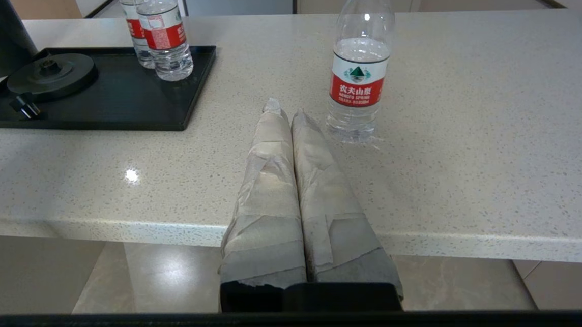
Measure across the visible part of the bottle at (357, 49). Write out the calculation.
Actual size ≈ 5.9 cm
Edges: (333, 47), (390, 54)
Size in pixels = √((390 − 333)² + (54 − 47)²) = 57 px
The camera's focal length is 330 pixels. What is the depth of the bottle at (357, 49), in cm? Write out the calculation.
Depth = focal length × actual size ÷ size in pixels = 330 × 5.9 ÷ 57 = 34.2 cm
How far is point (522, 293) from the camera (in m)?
1.083
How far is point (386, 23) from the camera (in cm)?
32.4
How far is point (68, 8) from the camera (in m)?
2.734
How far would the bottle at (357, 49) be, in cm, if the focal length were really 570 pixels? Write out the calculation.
Depth = focal length × actual size ÷ size in pixels = 570 × 5.9 ÷ 57 = 59.0 cm
